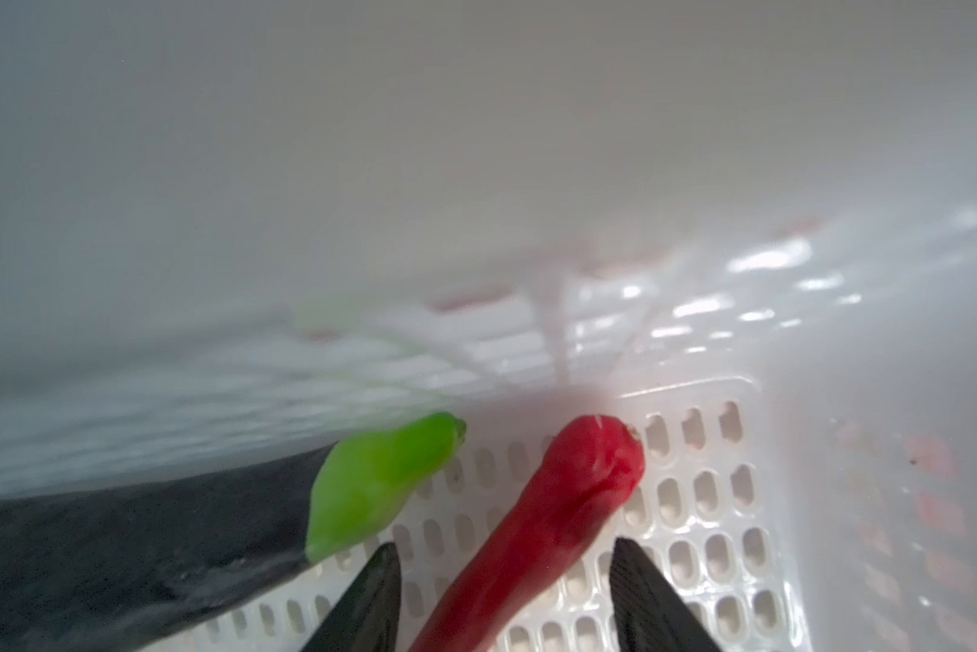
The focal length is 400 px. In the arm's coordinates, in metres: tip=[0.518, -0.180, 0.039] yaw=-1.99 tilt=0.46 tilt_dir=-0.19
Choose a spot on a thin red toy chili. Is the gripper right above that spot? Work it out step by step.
Thin red toy chili: at (585, 480)
Where the gripper would land: (501, 552)
Offset right in the picture ≈ 0.020 m
Offset up in the picture ≈ 0.017 m
Picture right, in the arm's axes = (cos(yaw), sin(yaw)) = (cos(-1.99), sin(-1.99)) = (-0.407, -0.913)
Picture up, in the arm's axes = (-sin(yaw), cos(yaw)) = (0.913, -0.407)
Move = offset right × picture right + offset up × picture up = 0.020 × (-0.407, -0.913) + 0.017 × (0.913, -0.407) = (0.007, -0.025) m
New position = tip + move = (0.518, -0.180) + (0.007, -0.025) = (0.525, -0.205) m
Distance to move = √(0.007² + (-0.025)²) = 0.026 m
Lined up (within 0.02 m)? 0.026 ≥ 0.02, so no
